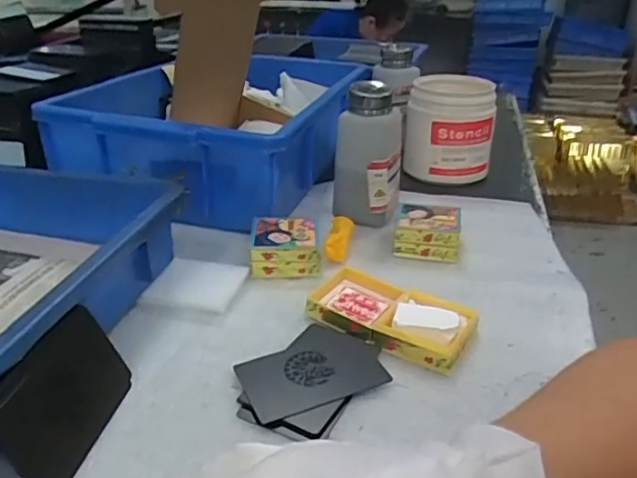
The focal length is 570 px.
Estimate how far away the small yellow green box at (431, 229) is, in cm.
50.2
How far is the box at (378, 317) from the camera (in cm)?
40.2
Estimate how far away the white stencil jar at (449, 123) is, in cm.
64.7
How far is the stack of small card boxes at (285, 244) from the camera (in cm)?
47.4
